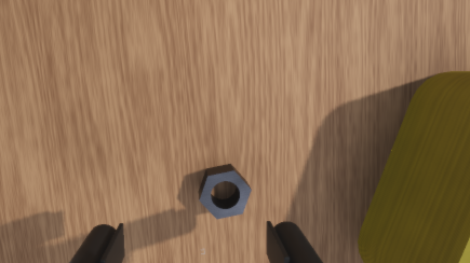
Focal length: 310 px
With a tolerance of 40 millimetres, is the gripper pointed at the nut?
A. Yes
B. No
A

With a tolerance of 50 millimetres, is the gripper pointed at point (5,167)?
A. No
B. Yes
A

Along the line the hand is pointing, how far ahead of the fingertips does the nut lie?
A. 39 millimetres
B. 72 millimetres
A

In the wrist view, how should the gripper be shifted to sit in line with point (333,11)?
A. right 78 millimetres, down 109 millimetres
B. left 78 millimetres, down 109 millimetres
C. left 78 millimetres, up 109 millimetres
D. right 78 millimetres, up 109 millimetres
D

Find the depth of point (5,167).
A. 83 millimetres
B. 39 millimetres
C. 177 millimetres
C

